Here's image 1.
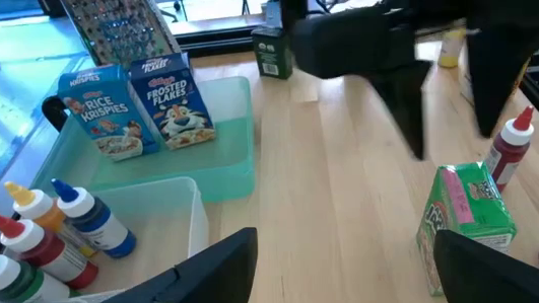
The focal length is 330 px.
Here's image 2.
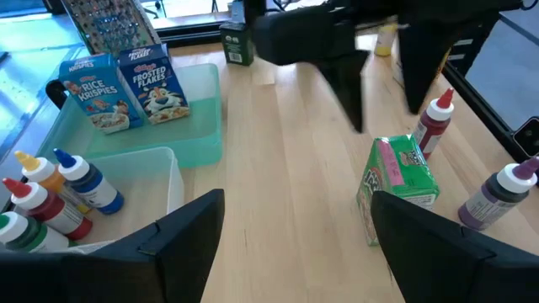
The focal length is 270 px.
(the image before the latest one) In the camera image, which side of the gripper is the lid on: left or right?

left

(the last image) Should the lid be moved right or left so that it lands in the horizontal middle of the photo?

right

